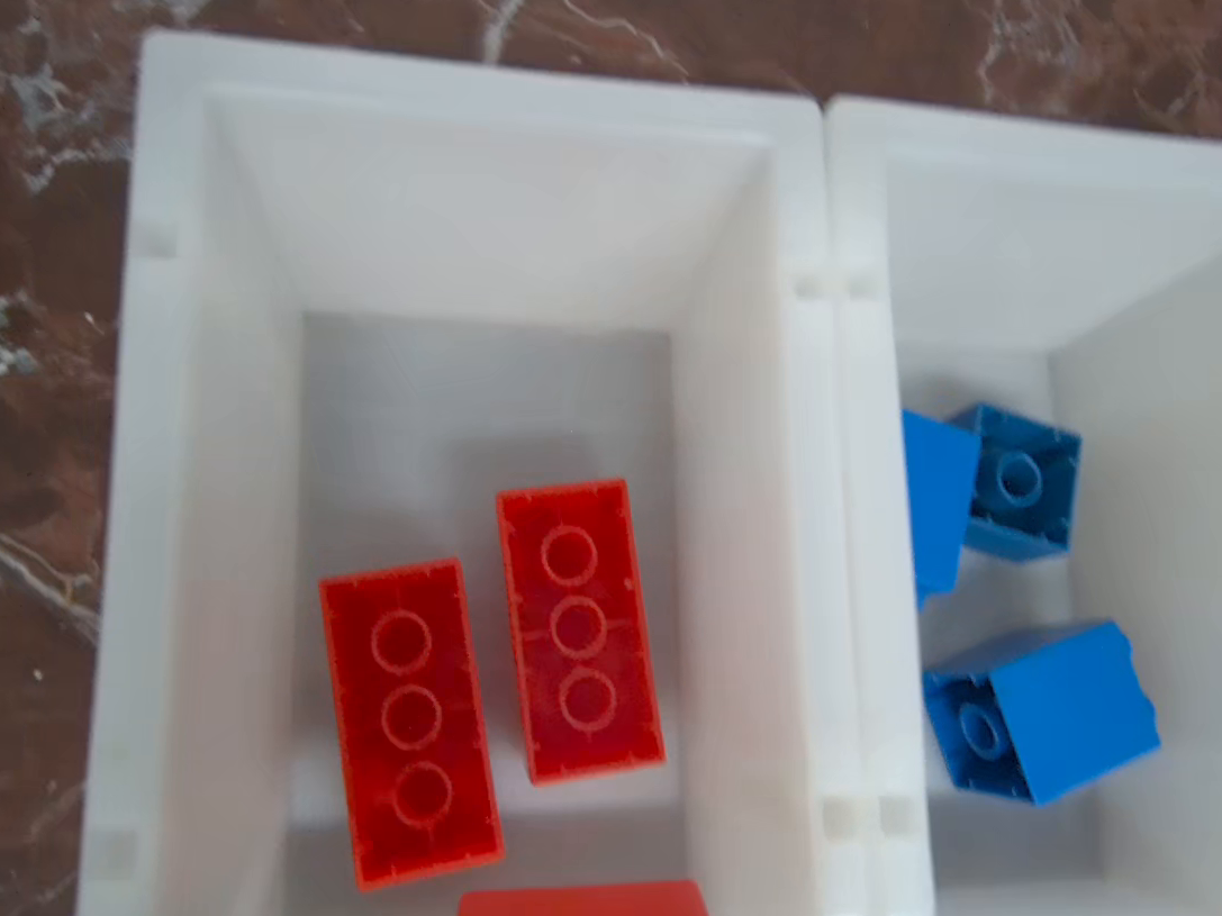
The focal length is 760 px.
Splitting the picture with one vertical line so the red lego at pixel (391,615) and the blue brick at pixel (1037,704) land on different sides, which side gets the blue brick at pixel (1037,704): left or right?

Right.

If a card slides sideways across the lens and the red lego at pixel (391,615) is still visible after the blue brick at pixel (1037,704) is hidden, which side did the card come from, left or right?

Right.

